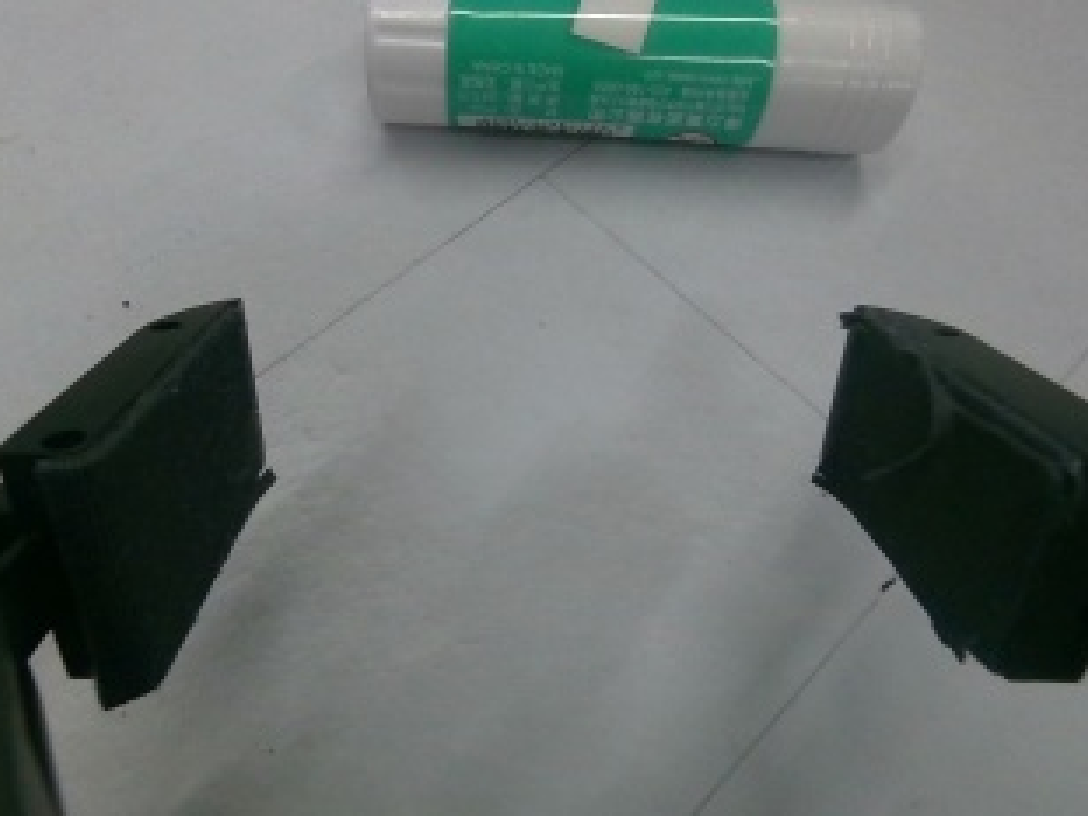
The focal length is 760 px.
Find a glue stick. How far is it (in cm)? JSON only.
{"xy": [778, 75], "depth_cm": 12.8}
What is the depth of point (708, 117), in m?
0.135
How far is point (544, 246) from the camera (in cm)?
13.9
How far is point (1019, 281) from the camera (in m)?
0.138
